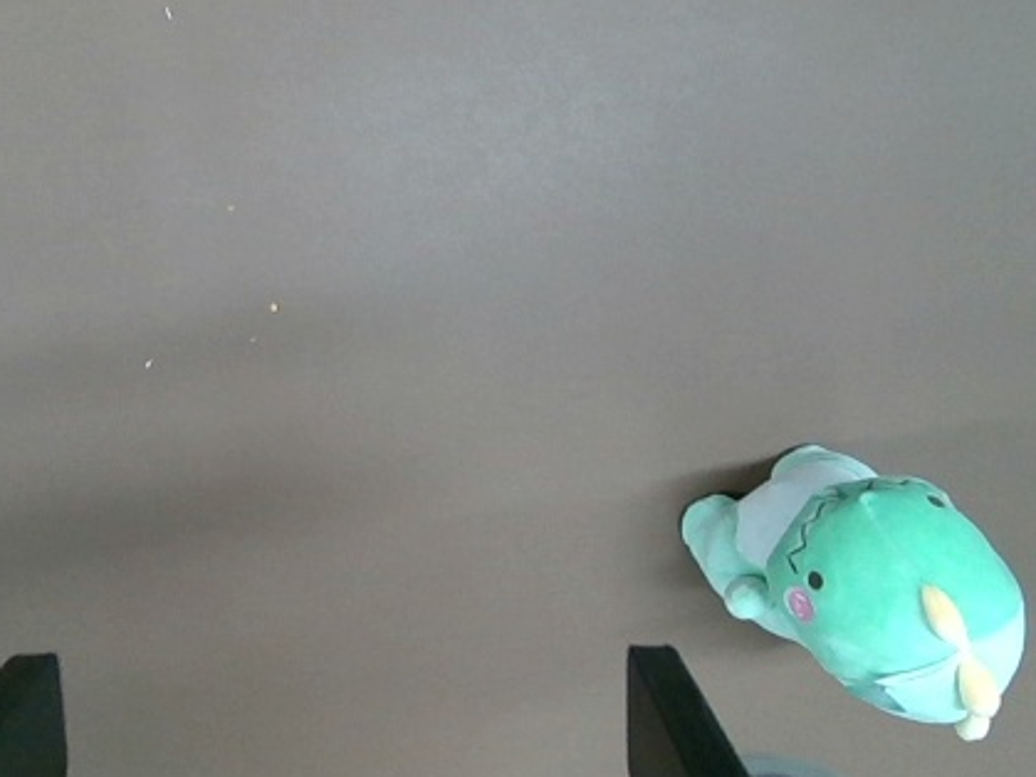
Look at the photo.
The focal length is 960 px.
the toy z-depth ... 42.2cm
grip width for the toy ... 9.8cm
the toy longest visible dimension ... 15.3cm
